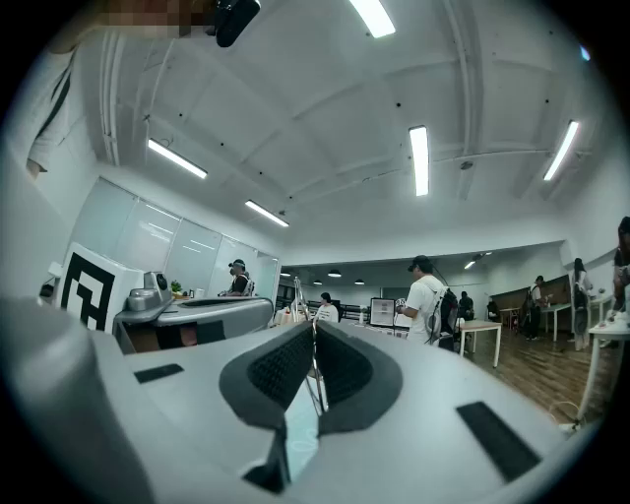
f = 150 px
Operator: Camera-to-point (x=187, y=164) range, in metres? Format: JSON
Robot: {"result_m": 1.76}
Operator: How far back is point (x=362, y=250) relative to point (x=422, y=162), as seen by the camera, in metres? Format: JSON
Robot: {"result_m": 2.04}
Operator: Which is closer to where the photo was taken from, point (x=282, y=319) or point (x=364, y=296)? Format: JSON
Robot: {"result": "point (x=282, y=319)"}
